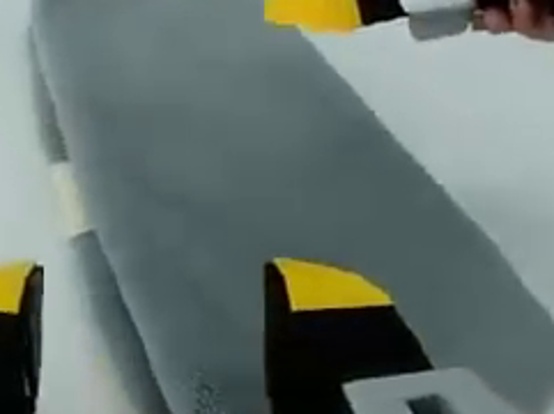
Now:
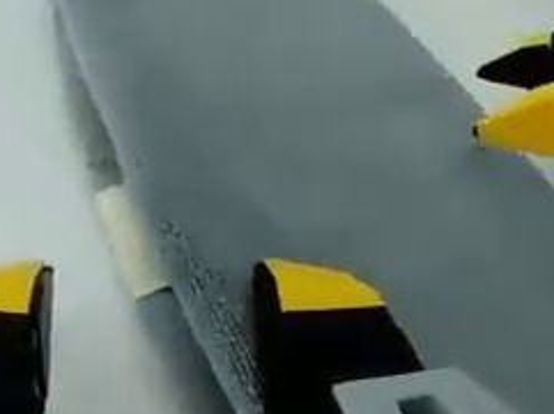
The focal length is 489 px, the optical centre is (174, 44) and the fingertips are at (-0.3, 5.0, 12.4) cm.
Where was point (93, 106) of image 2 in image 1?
[59, 132]
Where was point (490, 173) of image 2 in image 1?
[399, 187]
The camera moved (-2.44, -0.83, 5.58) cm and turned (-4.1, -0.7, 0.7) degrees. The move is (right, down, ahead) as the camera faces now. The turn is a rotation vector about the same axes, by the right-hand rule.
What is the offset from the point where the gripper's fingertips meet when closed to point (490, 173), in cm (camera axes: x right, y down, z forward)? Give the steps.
Match in image 1: (399, 187)
Lens distortion: too large to triangulate
Estimated depth: about 16.3 cm
Right of the camera: about 12.9 cm
Down from the camera: about 5.3 cm
Offset = (right, down, depth) - fingertips = (12.9, 5.3, 16.3) - (-0.3, 5.0, 12.4) = (13.2, 0.3, 3.9) cm
If I closed now, would that point be between the fingertips? no
